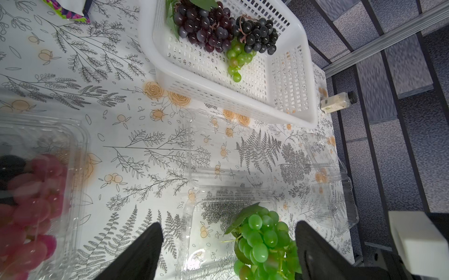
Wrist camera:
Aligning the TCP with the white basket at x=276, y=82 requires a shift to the right.
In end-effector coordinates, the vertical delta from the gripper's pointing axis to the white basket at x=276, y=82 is 2.6 cm up.
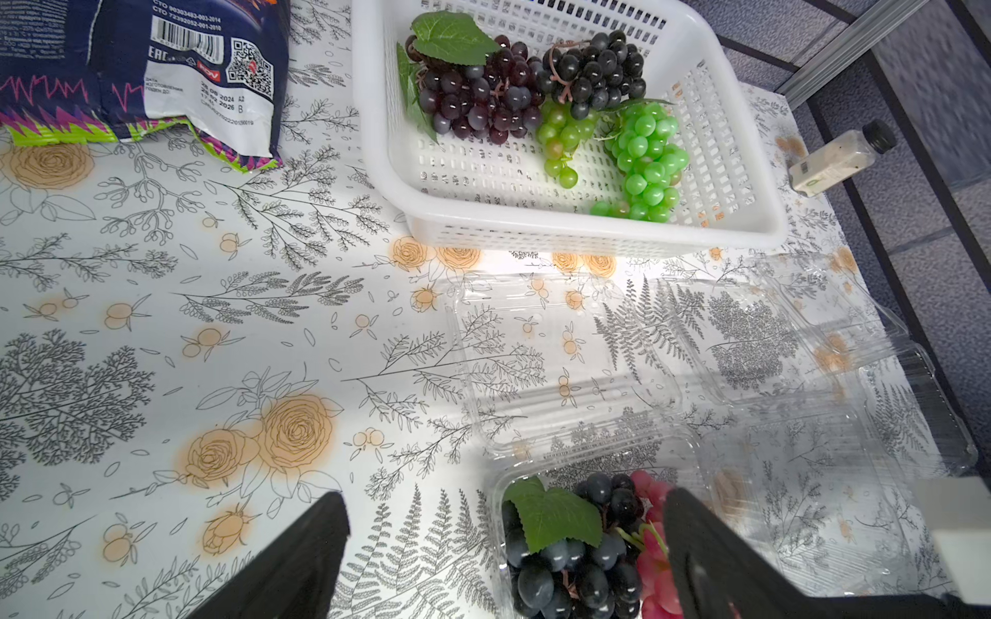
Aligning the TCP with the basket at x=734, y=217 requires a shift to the right.
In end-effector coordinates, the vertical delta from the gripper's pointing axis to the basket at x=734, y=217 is 1.0 cm up.
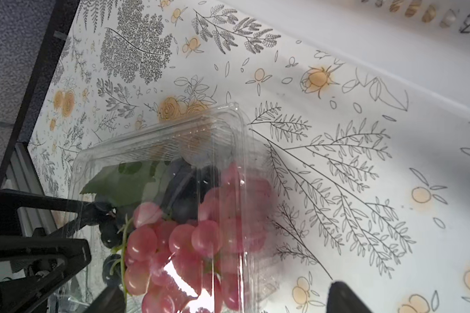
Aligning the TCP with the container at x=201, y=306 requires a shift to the left.
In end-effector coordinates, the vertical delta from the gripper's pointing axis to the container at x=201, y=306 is 6.7 cm down.
